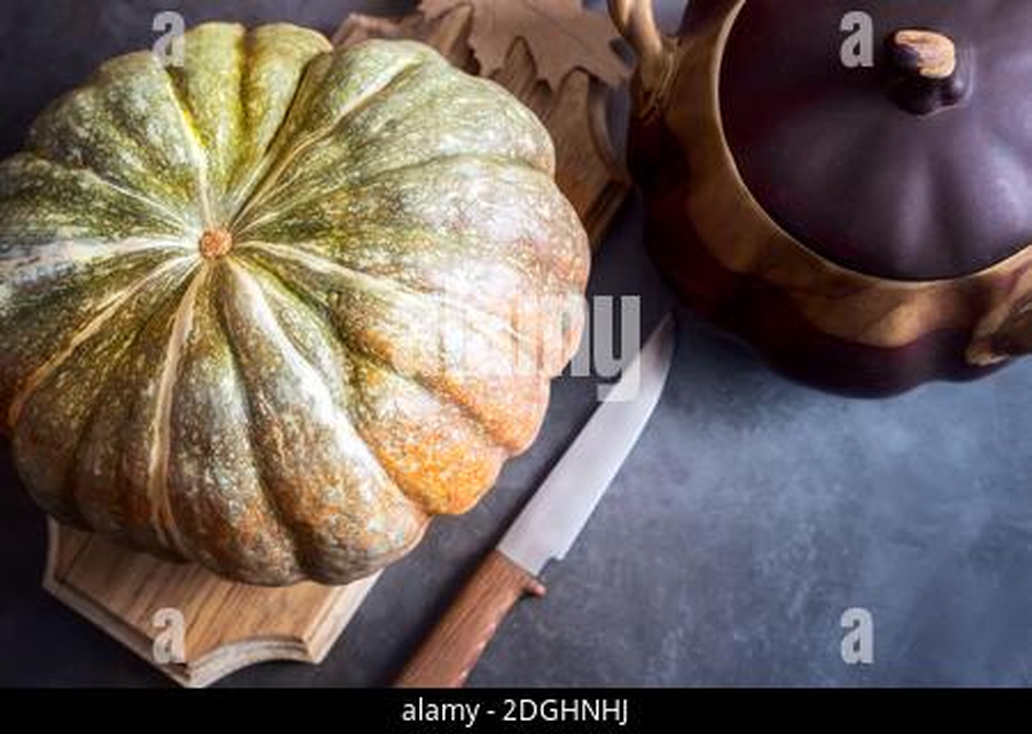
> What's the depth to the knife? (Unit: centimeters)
Approximately 83.2 cm.
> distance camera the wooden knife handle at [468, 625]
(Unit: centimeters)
About 83.0 cm from the camera.
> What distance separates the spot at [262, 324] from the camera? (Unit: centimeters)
Approximately 69.7 cm.
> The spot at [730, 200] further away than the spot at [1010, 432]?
no
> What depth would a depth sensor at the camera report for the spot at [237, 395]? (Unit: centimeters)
Estimated at 70.2 cm.
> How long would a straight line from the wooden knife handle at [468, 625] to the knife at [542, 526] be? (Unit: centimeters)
approx 6.2 cm
